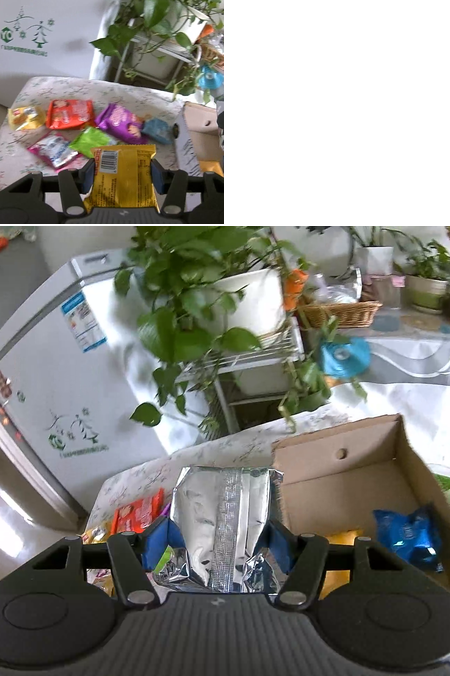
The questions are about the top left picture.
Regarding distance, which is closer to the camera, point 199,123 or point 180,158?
point 180,158

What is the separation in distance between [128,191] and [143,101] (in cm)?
38.2

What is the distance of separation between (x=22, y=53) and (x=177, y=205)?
1.925ft

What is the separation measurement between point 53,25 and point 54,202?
435 mm

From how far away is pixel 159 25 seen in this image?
0.340 meters

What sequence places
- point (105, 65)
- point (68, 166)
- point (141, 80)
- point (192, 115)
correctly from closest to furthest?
point (68, 166), point (192, 115), point (105, 65), point (141, 80)

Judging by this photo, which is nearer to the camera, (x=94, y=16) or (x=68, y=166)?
(x=68, y=166)

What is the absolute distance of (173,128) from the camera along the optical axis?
0.375 m

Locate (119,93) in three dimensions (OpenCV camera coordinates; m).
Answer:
(0.021, -0.055, 0.483)

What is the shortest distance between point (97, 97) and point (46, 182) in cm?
36.6

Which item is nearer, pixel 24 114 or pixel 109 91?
pixel 24 114

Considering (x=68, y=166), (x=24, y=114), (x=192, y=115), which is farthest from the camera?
(x=192, y=115)

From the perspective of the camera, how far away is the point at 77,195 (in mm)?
70

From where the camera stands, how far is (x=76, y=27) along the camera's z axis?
0.399 m

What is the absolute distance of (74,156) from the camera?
269 millimetres

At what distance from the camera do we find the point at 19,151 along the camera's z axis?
0.257 meters

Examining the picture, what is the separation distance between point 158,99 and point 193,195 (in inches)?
13.25

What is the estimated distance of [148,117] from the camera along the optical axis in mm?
387

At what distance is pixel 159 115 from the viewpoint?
43.9cm

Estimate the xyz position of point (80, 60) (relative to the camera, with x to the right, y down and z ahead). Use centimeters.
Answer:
(-9.2, -14.9, 45.9)

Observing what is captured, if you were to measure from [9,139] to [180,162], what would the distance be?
0.344m

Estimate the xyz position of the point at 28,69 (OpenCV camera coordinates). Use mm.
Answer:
(-293, -151, 514)

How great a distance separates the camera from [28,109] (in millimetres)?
322
